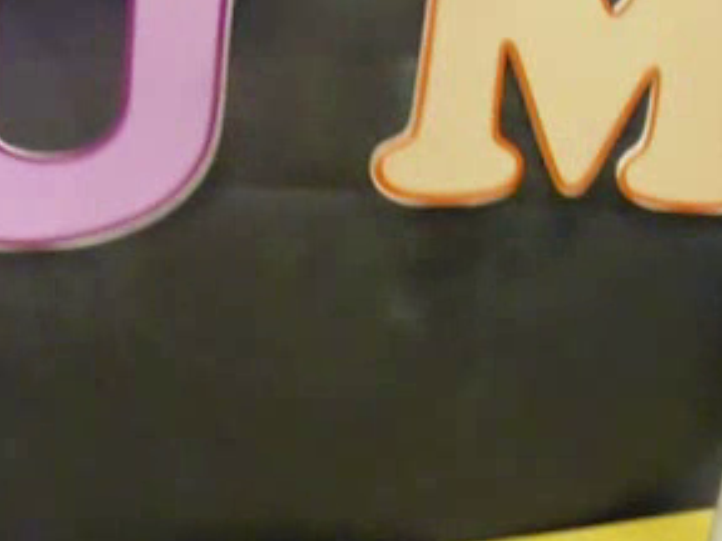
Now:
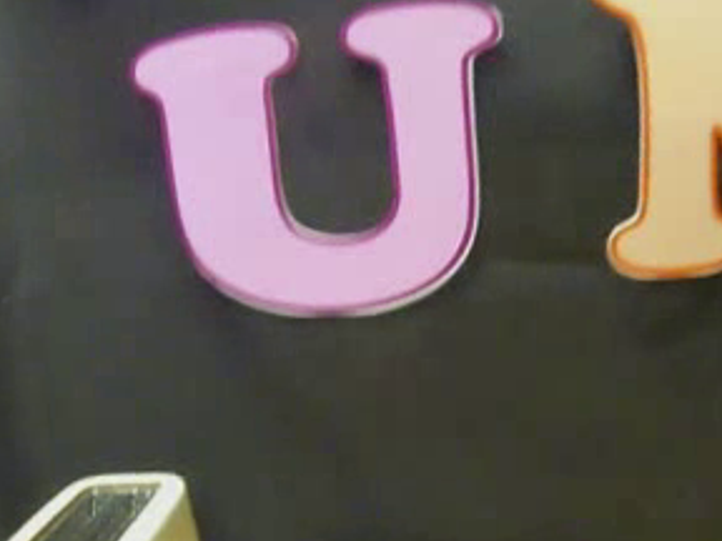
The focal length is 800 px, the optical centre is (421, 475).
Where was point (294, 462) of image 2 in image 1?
out of view
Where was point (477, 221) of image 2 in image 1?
[218, 137]
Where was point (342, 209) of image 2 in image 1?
[59, 122]
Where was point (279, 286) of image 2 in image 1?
out of view
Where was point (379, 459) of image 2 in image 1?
[84, 424]
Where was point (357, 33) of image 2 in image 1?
out of view
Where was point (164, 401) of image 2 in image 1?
out of view
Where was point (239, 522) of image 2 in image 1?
out of view
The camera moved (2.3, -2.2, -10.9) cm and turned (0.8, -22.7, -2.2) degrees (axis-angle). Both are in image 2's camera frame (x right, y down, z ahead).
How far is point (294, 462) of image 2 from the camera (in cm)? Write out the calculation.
In image 1: out of view, so can't triangulate
Estimated depth ≈ 71.4 cm
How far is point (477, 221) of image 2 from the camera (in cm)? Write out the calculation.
In image 1: (218, 137)
Lens distortion: too large to triangulate
Estimated depth ≈ 59.6 cm
